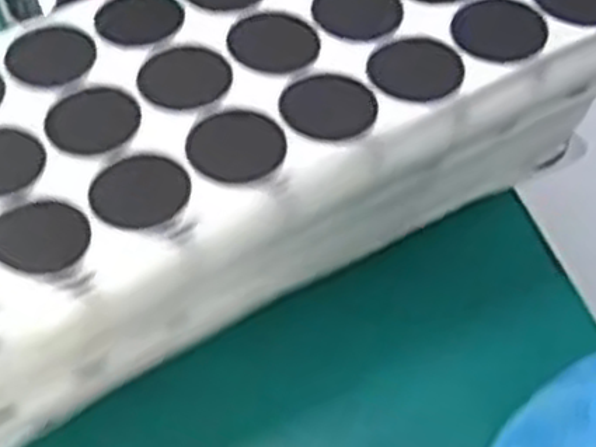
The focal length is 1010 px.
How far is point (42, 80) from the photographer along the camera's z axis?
1.206 feet

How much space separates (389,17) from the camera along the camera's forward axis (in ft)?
1.287

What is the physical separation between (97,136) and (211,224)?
5.4 centimetres

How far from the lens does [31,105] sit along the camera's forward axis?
0.360m

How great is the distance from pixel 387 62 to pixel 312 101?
1.40 inches

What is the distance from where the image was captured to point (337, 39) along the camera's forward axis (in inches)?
15.14

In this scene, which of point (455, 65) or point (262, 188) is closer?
point (262, 188)

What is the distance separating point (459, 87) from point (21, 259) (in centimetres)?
16.8

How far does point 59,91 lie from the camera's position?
1.194ft

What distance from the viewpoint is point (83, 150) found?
1.141ft

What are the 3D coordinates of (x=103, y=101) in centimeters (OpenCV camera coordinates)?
(-7.0, -4.4, 36.1)

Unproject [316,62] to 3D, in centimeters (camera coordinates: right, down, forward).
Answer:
(0.6, -5.9, 37.6)

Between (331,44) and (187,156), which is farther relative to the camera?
(331,44)

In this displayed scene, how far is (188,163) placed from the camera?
0.343 metres

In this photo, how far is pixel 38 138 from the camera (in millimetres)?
351

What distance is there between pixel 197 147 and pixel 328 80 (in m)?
0.058

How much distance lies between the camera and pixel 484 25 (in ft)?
1.278

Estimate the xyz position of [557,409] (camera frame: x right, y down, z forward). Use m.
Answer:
(0.092, 0.067, 0.370)

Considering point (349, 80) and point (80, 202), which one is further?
point (349, 80)

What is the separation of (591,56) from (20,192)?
0.729ft

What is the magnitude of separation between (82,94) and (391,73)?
0.113 meters
